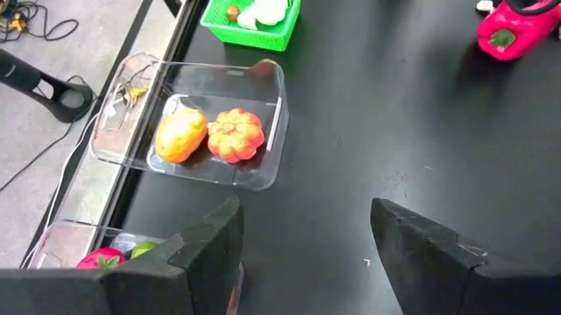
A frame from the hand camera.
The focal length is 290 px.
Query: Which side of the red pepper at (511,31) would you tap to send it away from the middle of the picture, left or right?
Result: left
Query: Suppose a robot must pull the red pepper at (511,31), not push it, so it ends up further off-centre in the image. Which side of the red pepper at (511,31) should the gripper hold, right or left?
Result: right
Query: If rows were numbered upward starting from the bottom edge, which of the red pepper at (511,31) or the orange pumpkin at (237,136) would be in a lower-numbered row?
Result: the orange pumpkin
